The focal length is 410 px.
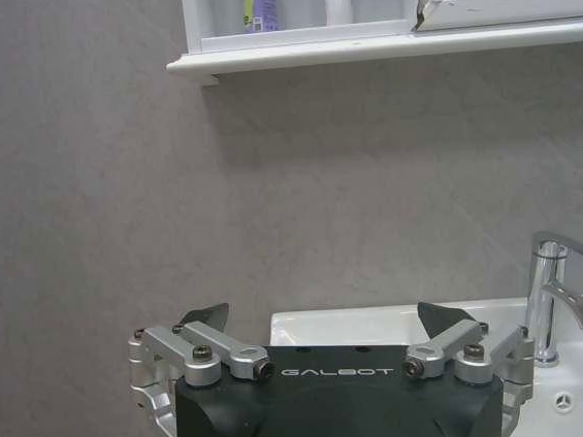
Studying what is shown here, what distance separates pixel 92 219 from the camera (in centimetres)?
67.7

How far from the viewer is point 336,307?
667 mm

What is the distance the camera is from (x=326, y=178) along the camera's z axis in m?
0.625

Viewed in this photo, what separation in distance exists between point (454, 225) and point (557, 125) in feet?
0.675

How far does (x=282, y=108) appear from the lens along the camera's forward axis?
24.00 inches

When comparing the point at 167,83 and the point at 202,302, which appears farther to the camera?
the point at 202,302

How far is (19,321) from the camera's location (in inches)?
28.74

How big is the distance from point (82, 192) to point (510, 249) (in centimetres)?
68.9

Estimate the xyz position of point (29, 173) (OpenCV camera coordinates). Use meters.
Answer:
(-0.425, -0.073, 0.670)

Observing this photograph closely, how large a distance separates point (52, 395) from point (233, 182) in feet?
1.741

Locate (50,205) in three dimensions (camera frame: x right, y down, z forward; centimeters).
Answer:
(-39.7, -2.1, 67.9)

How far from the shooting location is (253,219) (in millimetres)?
650

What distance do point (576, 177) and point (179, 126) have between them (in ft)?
1.989

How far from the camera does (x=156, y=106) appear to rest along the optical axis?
0.629 meters

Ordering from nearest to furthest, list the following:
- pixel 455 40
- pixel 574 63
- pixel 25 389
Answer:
pixel 455 40 → pixel 574 63 → pixel 25 389

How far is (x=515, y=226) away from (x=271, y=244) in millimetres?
380

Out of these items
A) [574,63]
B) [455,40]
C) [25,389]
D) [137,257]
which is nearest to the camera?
[455,40]

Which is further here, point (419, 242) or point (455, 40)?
point (419, 242)

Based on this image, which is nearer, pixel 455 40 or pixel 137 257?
pixel 455 40

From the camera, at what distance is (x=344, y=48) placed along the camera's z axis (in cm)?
47.0

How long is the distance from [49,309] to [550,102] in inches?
34.46

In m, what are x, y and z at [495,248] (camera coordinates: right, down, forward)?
(0.320, 0.048, 0.627)

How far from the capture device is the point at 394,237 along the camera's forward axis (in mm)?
635
